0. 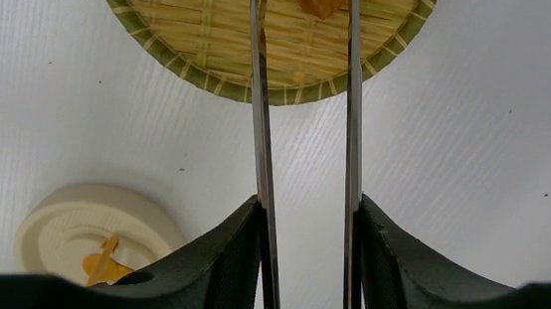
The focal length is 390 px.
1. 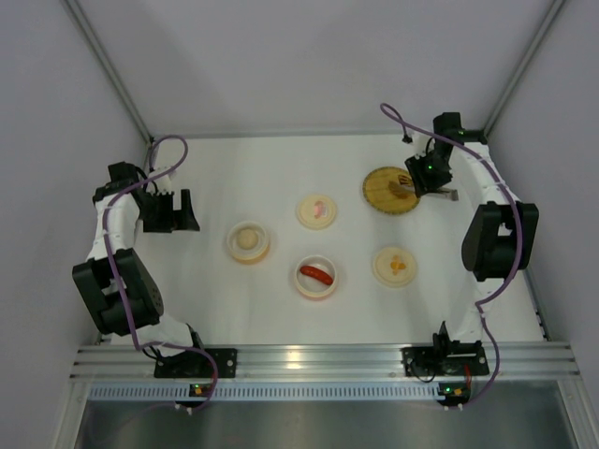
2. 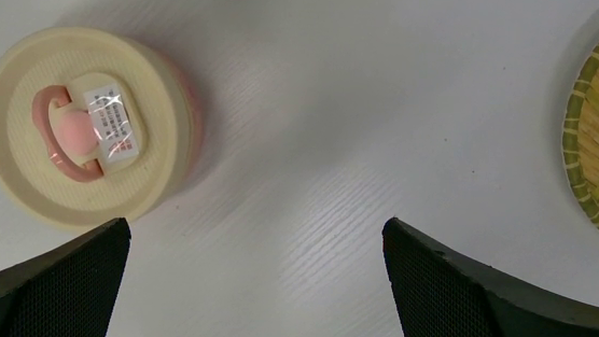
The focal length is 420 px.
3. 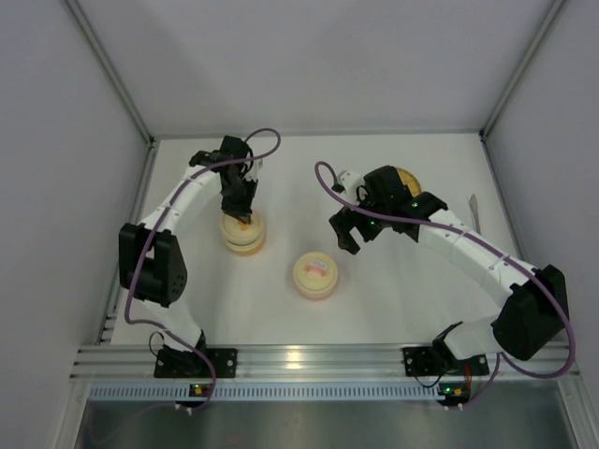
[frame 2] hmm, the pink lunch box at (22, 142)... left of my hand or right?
left
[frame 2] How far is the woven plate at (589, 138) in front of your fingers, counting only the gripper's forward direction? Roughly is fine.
0.10 metres
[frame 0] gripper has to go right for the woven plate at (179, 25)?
no
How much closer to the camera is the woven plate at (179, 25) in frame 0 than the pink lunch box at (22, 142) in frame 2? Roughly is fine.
0.03 metres
